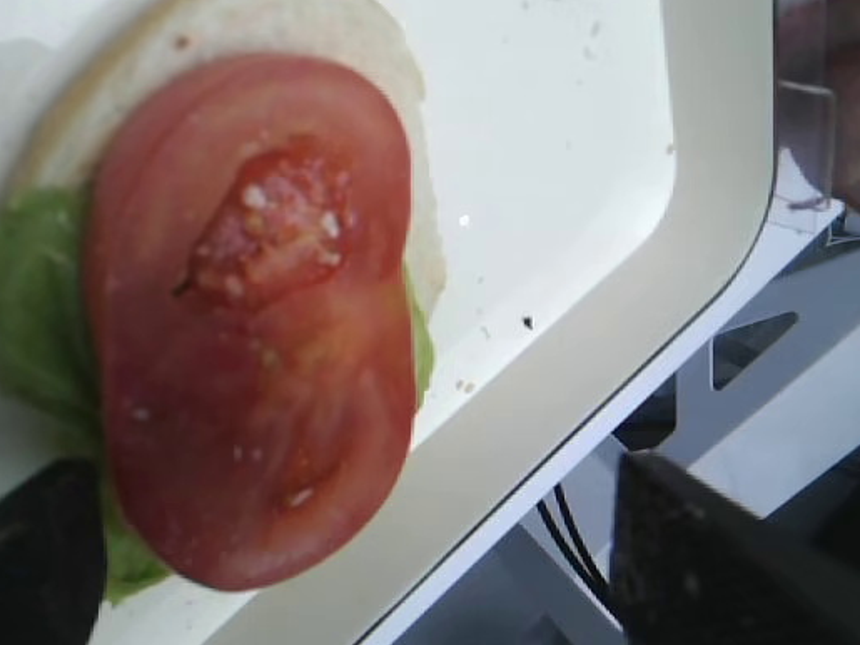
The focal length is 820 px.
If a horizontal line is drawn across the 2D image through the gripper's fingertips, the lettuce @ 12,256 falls above it.
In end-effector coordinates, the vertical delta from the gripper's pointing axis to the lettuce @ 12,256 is 1.5 in up.
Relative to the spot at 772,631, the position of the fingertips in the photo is higher.
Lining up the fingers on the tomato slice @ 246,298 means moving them 0.7 in to the left and 1.1 in up.
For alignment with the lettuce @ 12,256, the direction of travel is left.
